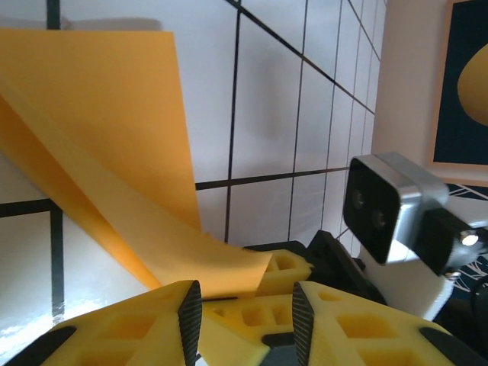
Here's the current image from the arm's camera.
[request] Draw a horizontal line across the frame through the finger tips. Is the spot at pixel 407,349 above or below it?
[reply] below
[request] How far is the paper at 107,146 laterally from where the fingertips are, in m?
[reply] 0.05 m left
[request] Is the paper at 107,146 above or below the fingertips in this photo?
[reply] above
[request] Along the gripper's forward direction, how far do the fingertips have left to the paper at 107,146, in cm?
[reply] 4 cm
